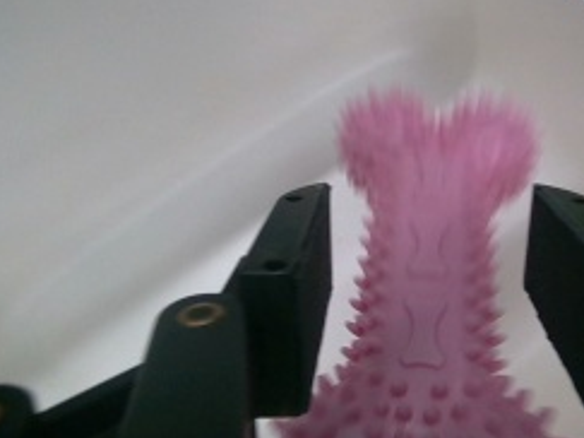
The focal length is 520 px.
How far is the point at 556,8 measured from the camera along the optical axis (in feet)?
0.532

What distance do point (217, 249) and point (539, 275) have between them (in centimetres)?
16.0

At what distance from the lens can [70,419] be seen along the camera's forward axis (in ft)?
0.222

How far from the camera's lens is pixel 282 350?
80mm

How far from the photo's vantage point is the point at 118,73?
184 millimetres

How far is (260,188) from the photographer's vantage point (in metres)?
0.236

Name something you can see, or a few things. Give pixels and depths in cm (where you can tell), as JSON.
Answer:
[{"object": "pink spiky bone-shaped toy", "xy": [436, 150]}, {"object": "white bin", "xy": [111, 54], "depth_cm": 17.6}]

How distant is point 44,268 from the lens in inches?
9.14

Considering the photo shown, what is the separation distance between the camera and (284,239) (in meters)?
0.087

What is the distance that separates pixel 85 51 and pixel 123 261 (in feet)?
0.316

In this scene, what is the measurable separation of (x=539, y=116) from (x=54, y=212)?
0.651ft

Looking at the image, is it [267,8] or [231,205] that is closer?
[267,8]

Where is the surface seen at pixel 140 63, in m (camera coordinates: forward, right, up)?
(0.186, -0.050, 0.053)

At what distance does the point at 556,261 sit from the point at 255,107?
166 mm

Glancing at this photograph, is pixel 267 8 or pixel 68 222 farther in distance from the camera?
pixel 68 222

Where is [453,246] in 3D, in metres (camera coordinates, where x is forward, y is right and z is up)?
(0.103, 0.033, -0.006)

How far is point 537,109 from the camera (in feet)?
0.671

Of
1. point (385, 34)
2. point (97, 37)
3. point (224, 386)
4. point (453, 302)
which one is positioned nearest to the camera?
point (224, 386)
